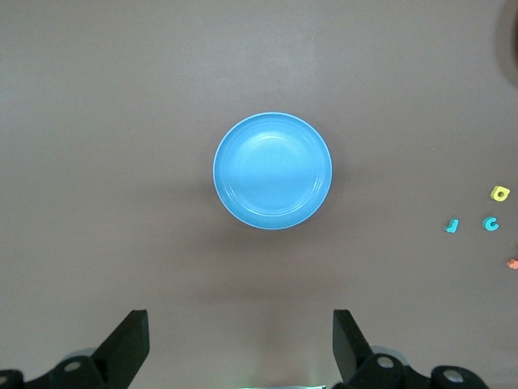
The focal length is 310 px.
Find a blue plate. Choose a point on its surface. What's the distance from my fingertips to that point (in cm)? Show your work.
Where the fingertips would meet: pixel (241, 316), depth ≈ 16.4 cm
Blue plate: pixel (272, 172), depth ≈ 53.8 cm
Forward = object depth - fingertip depth = 53.8 - 16.4 = 37.4 cm
Right of the fingertips ≈ 2.9 cm
Down from the fingertips ≈ -10.6 cm
Total distance = √(forward² + right² + down²) = √(37.4² + 2.9² + (-10.6)²) = 39.0 cm
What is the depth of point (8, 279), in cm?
59.3
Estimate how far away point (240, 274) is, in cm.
59.0
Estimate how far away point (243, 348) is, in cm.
63.3
